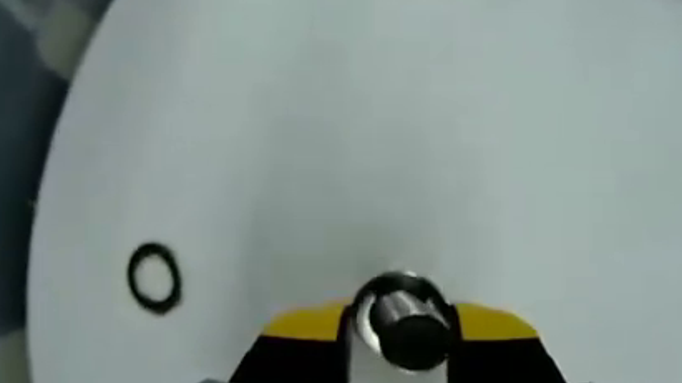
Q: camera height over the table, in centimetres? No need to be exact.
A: It's 15 centimetres up.
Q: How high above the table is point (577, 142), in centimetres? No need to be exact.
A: Its height is 0 centimetres.
